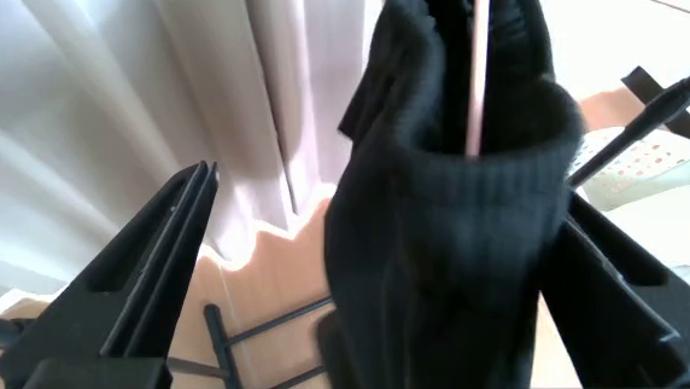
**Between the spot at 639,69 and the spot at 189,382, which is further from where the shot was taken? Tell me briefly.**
The spot at 639,69 is the farther one.

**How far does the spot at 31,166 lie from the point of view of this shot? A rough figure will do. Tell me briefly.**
The depth is 67cm.

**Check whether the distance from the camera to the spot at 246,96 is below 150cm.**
Yes

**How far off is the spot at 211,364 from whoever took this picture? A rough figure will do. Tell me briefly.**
Roughly 109cm from the viewpoint.

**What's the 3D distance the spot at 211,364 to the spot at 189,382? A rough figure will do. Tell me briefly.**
I get 7cm.

